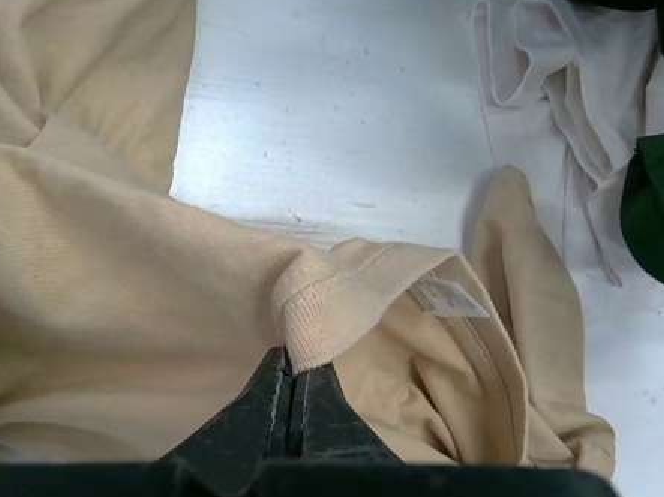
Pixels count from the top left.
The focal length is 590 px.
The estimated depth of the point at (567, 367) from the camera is 11.9 inches.
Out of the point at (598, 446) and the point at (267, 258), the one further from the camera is the point at (598, 446).
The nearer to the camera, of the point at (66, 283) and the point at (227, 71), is the point at (66, 283).
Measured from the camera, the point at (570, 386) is 11.8 inches away.
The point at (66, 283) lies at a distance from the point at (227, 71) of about 5.6 inches.
